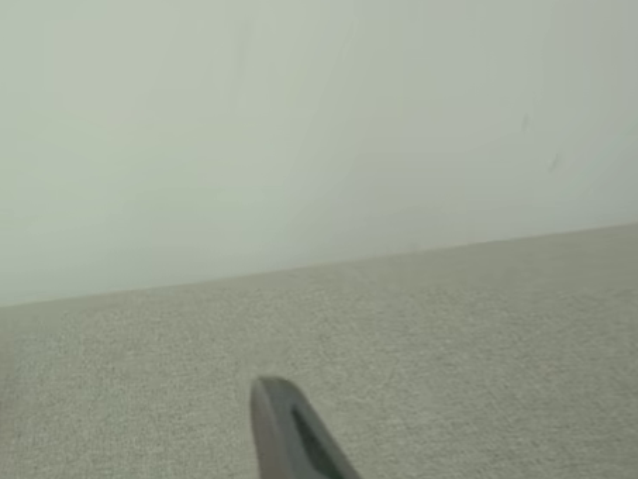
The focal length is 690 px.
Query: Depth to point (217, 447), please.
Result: 27.7 cm
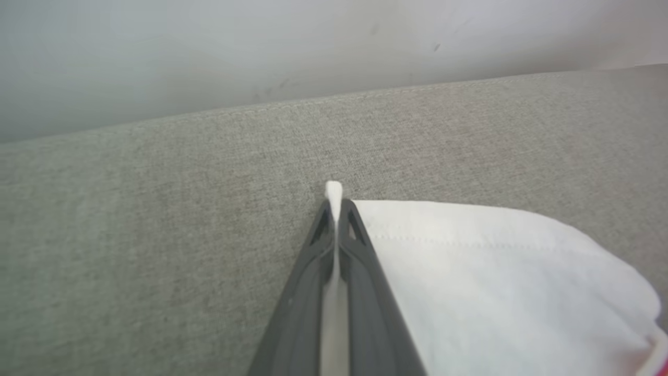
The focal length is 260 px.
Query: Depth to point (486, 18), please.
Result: 21.6 cm
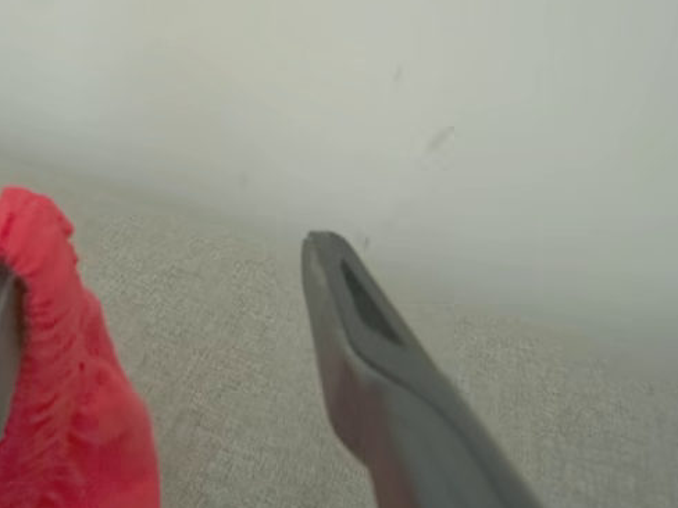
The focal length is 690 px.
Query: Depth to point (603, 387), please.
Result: 28.4 cm
